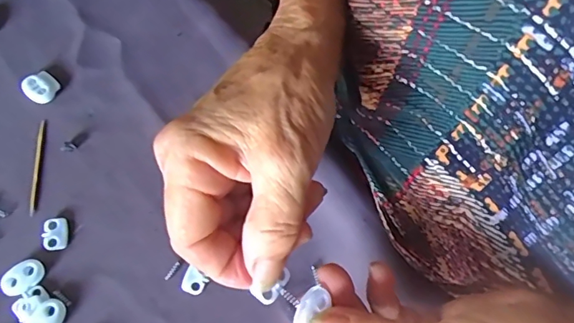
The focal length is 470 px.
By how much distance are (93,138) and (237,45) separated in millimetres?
113

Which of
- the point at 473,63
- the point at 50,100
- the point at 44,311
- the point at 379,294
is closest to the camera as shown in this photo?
the point at 473,63

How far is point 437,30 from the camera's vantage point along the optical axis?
0.647 ft

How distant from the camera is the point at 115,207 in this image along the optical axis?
28.3 centimetres

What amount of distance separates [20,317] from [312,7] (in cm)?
22.1

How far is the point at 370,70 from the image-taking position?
0.772 ft

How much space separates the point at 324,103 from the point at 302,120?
1.5cm

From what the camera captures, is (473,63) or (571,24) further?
(473,63)

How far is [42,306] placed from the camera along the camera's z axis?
0.836 ft

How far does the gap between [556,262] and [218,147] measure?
14.6 centimetres

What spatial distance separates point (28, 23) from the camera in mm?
327

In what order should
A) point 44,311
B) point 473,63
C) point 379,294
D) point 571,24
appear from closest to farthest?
point 571,24 → point 473,63 → point 379,294 → point 44,311

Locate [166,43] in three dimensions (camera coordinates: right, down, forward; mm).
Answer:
(-83, -81, 326)

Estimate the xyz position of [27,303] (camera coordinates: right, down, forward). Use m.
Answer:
(-0.140, 0.077, 0.256)

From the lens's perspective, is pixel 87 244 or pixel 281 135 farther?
pixel 87 244

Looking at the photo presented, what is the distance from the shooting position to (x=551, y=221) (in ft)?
0.614

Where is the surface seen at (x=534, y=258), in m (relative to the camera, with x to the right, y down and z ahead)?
(0.109, 0.043, 0.209)

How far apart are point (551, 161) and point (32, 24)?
326mm

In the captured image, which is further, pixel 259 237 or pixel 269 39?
pixel 269 39

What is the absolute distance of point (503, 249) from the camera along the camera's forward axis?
221 mm

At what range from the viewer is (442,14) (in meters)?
0.189

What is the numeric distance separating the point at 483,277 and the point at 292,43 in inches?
5.55

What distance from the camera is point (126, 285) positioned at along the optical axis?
26.5cm
